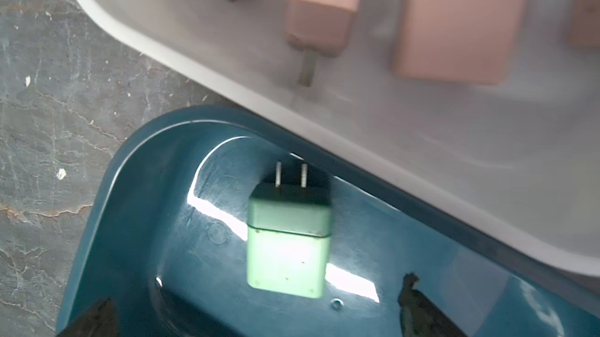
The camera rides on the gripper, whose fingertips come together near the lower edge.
Input: Does the mint green plug appear on the right-hand side relative to the gripper?
[A] Yes [B] No
Output: [A] Yes
Input: how far do I still have to push forward to be even with the mint green plug
[A] 4 centimetres [B] 3 centimetres [C] 2 centimetres [D] 6 centimetres
Output: [D] 6 centimetres
